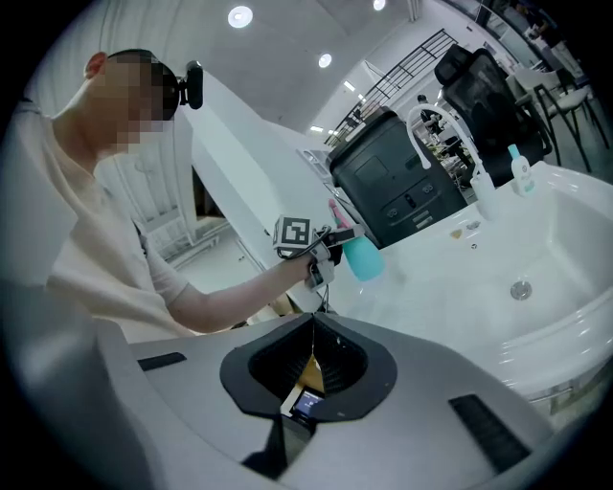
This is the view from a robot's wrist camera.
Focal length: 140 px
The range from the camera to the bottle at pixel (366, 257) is 12 inches.
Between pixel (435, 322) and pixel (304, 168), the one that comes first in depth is pixel (435, 322).
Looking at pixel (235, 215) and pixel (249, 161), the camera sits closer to pixel (249, 161).
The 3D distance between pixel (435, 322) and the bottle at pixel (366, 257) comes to 7 inches.
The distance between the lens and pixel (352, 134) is 24 inches.
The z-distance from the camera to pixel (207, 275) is 122 inches.
